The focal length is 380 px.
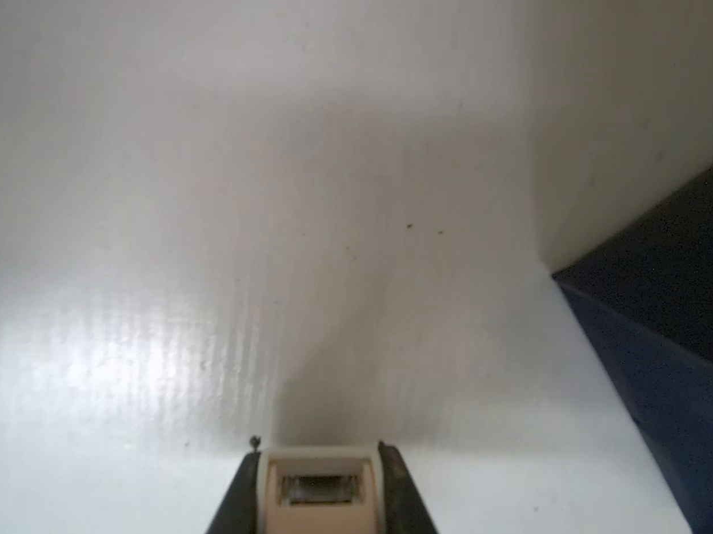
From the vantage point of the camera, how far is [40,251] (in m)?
0.083

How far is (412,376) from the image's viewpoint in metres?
0.114

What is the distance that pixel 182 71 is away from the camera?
8.1 centimetres

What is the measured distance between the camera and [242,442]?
0.355ft

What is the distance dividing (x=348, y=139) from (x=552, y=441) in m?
0.106

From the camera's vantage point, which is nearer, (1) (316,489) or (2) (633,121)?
(1) (316,489)

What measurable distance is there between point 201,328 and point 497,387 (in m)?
0.087

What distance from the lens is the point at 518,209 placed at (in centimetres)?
10.6

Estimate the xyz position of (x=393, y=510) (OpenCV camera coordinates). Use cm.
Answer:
(0.6, 4.0, 7.0)

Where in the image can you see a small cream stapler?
(318, 520)

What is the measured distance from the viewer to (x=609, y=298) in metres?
0.093

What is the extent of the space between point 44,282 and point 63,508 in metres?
0.061

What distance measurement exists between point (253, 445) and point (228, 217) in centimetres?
6.1

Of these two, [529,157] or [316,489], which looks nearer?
[316,489]

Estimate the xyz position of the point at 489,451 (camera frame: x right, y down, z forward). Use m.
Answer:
(0.040, 0.053, 0.125)

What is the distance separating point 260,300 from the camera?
0.099 m

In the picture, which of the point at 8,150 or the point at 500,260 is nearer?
the point at 8,150

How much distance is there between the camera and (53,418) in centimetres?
9.3
